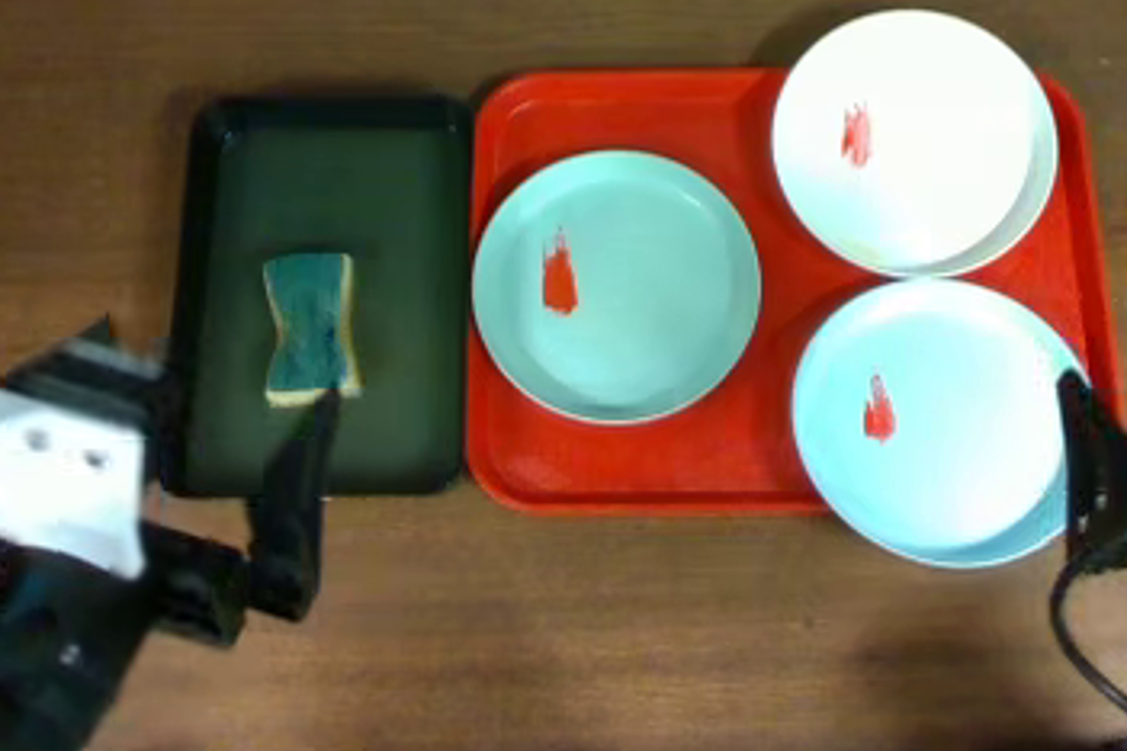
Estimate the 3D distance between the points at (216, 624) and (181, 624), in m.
0.019
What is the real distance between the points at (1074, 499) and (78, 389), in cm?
40.1
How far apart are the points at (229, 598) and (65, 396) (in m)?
0.122
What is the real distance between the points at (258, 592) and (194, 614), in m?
0.028
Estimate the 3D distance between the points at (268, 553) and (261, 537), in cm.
0.7
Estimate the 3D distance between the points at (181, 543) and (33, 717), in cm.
7.0
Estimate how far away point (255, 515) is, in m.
0.517
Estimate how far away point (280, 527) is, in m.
0.519
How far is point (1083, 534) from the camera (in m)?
0.572
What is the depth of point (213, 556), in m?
0.502
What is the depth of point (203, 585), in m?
0.507
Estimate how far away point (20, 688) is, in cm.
47.2
